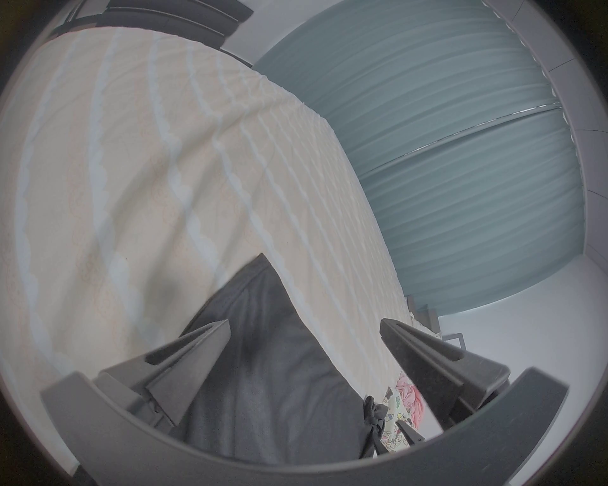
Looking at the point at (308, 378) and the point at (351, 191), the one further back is the point at (351, 191).
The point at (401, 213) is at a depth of 49 inches.
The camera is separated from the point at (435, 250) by 47 inches.
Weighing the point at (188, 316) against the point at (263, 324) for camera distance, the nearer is the point at (188, 316).
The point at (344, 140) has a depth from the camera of 48 inches.
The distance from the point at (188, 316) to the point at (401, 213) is 58 inches.
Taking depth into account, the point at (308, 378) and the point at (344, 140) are 59 inches apart.
